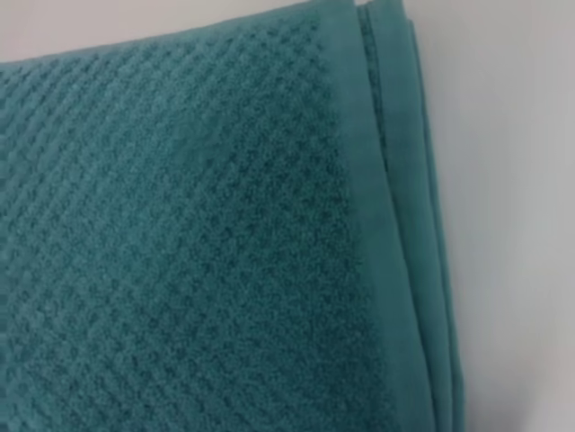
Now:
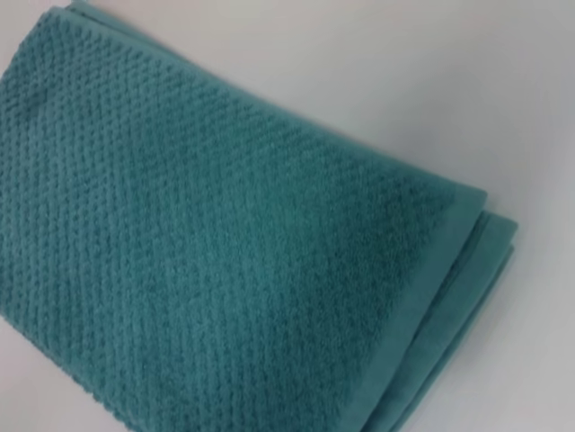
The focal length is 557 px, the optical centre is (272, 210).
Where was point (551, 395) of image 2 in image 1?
out of view
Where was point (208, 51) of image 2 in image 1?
out of view
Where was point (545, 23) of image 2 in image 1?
out of view
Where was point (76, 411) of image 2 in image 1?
out of view
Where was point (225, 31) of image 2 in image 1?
out of view
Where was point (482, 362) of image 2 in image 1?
out of view
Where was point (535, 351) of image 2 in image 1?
out of view
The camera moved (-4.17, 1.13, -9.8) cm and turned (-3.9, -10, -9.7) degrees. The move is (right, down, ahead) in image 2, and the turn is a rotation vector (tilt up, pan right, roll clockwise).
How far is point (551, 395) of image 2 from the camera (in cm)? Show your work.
Same point in image 1: out of view, so can't triangulate
Depth ≈ 25.5 cm
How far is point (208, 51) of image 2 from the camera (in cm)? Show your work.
Same point in image 1: out of view, so can't triangulate
Depth ≈ 28.9 cm
